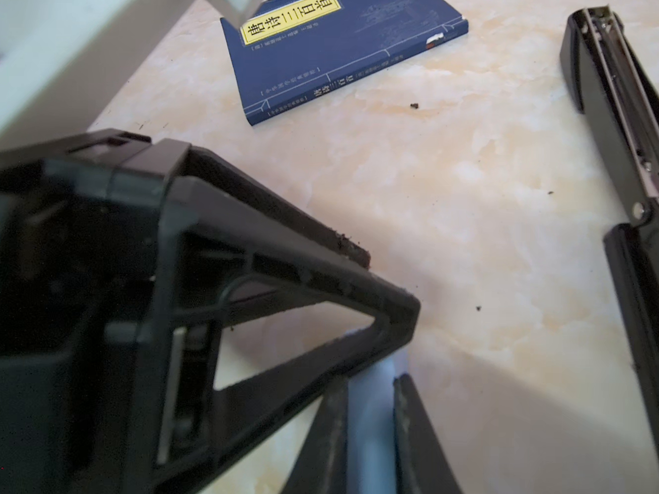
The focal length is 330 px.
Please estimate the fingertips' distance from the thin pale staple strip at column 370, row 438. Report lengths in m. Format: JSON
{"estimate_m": 0.011}

